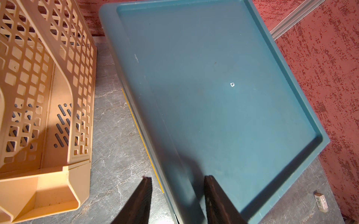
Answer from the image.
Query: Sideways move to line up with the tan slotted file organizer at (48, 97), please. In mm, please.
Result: 270 mm to the left
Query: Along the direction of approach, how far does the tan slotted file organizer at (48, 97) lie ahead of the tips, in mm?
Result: 185 mm
